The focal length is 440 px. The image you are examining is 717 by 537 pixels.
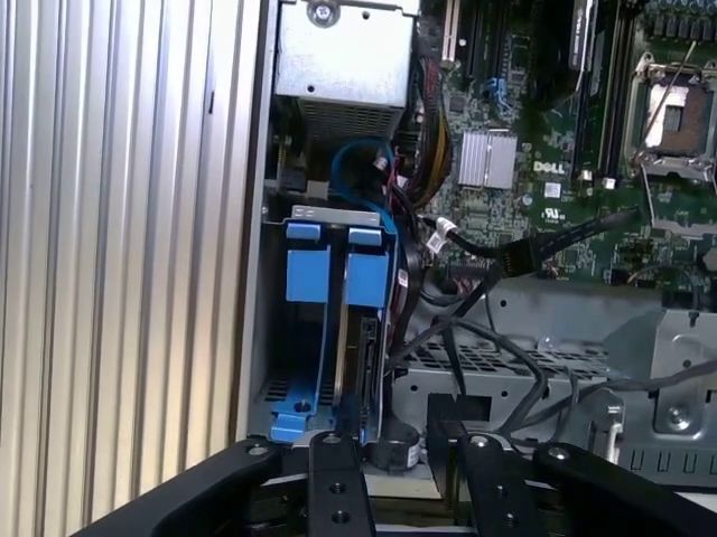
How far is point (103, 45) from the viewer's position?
0.356 metres

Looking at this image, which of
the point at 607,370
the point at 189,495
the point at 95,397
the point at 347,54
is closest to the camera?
the point at 189,495

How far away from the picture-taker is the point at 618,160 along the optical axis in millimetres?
357

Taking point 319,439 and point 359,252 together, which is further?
point 359,252

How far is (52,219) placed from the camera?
14.26 inches

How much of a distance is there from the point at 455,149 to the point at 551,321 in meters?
0.171

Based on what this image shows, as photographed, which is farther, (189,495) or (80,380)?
(80,380)

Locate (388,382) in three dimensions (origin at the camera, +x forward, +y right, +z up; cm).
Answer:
(28.3, 1.8, -7.0)

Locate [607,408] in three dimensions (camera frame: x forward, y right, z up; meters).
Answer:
(0.237, 0.134, -0.073)

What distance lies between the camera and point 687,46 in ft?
1.171

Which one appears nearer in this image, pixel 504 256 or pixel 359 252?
pixel 359 252

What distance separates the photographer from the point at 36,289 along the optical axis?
36.5 centimetres

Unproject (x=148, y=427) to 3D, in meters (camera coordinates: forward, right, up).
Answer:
(0.380, -0.182, -0.134)

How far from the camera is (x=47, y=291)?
1.207 feet

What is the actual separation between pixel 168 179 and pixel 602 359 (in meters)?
0.384

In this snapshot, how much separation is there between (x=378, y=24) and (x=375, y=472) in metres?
0.226

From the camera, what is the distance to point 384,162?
279 millimetres

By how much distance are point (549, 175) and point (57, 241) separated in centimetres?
40.9

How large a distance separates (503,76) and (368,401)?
0.277 meters

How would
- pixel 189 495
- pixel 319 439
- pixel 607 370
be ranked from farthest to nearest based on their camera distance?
pixel 607 370, pixel 319 439, pixel 189 495

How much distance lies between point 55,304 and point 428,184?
1.050 feet

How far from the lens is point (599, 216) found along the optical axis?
1.203 ft

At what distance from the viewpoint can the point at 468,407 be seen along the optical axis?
0.292 m
